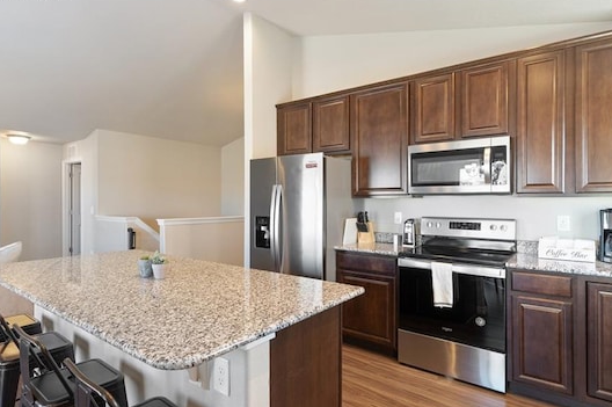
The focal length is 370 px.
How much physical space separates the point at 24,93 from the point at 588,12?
5.88 metres

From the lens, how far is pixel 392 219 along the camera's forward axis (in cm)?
365

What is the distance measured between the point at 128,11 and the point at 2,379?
3.25 m

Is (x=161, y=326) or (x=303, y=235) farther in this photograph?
(x=303, y=235)

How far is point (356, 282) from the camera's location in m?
3.23

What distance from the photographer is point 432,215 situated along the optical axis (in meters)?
3.44

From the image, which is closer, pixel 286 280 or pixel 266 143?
pixel 286 280

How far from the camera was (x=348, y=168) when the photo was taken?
350cm

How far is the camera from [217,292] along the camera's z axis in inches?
63.6

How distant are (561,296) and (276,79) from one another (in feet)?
10.4

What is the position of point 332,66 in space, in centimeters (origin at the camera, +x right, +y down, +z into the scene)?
(29, -152, 410)

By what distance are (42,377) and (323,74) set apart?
3661 mm

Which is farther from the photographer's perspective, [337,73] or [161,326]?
[337,73]

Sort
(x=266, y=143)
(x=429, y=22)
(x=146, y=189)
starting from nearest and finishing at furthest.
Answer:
(x=429, y=22)
(x=266, y=143)
(x=146, y=189)

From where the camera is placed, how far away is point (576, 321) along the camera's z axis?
7.56 feet

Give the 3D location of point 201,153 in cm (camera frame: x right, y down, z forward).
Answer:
(-214, -102, 745)

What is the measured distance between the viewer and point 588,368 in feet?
7.50

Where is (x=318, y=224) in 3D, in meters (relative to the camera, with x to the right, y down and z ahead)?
(0.10, 0.18, 3.19)

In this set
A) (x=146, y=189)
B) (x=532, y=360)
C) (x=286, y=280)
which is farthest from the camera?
(x=146, y=189)

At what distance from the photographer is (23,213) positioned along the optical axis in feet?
21.3

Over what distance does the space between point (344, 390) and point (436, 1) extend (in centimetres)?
293

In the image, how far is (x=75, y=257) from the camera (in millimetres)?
2482

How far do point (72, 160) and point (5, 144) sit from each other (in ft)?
3.61
